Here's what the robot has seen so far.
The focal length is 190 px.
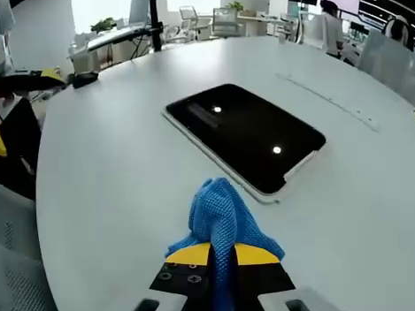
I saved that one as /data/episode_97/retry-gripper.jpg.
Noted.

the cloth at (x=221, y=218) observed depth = 115 mm
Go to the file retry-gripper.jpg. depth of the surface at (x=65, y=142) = 277 mm
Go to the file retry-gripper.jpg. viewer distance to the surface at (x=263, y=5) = 4341 mm
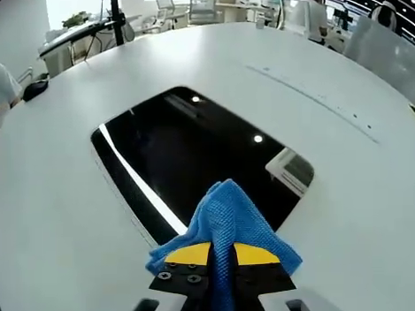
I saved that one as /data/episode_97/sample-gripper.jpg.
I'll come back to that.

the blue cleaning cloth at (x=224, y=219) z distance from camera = 117 mm
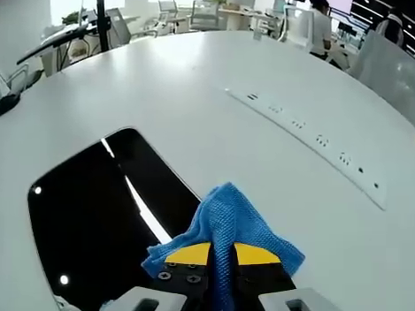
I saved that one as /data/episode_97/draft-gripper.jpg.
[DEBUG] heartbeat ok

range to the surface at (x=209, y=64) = 381 mm
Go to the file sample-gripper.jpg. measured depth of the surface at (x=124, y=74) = 349 mm
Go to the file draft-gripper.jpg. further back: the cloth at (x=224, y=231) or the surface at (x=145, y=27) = the surface at (x=145, y=27)
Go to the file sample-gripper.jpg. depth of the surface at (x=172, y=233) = 141 mm
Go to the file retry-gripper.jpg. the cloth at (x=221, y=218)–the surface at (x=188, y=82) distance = 363 mm
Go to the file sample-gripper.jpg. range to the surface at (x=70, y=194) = 165 mm
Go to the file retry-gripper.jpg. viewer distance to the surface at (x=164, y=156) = 243 mm
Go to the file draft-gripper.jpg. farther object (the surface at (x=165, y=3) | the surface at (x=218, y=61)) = the surface at (x=165, y=3)
